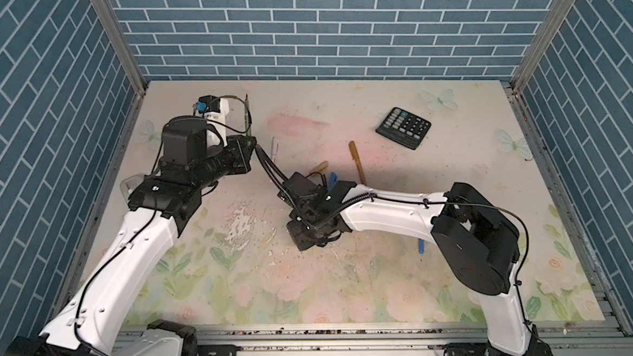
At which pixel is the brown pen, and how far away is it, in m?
(353, 151), 1.072 m
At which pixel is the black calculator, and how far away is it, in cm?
(407, 128), 110.2 cm
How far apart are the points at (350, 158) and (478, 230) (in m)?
0.530
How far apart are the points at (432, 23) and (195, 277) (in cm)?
87.7
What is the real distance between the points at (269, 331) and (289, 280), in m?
0.106
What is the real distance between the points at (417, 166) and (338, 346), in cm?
47.6
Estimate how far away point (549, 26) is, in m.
1.086
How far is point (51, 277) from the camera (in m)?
0.858
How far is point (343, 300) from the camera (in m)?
0.835
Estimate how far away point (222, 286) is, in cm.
85.2
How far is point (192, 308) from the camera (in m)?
0.823
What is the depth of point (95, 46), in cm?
103.8
